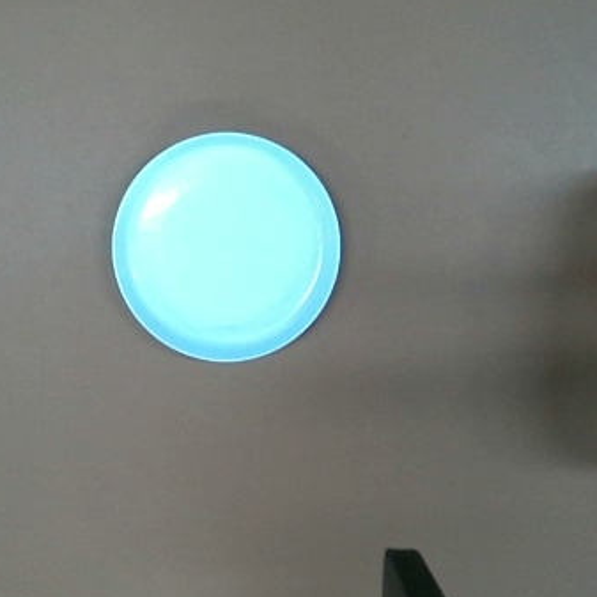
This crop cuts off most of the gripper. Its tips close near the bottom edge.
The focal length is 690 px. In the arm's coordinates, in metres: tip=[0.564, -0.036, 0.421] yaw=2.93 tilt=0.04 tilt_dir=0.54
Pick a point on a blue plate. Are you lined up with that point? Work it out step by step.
Blue plate: at (225, 247)
Spot straight below the gripper: (224, 346)
Offset right in the picture ≈ 0.003 m
Offset up in the picture ≈ 0.083 m
Picture right, in the arm's axes = (cos(yaw), sin(yaw)) = (cos(2.93), sin(2.93)) = (-0.978, 0.210)
Picture up, in the arm's axes = (-sin(yaw), cos(yaw)) = (-0.210, -0.978)
Move = offset right × picture right + offset up × picture up = 0.003 × (-0.978, 0.210) + 0.083 × (-0.210, -0.978) = (-0.020, -0.081) m
Goal = tip + move = (0.564, -0.036) + (-0.020, -0.081) = (0.544, -0.117) m
Distance to move = √((-0.020)² + (-0.081)²) = 0.083 m
Lined up (within 0.02 m)? 0.083 ≥ 0.02, so no
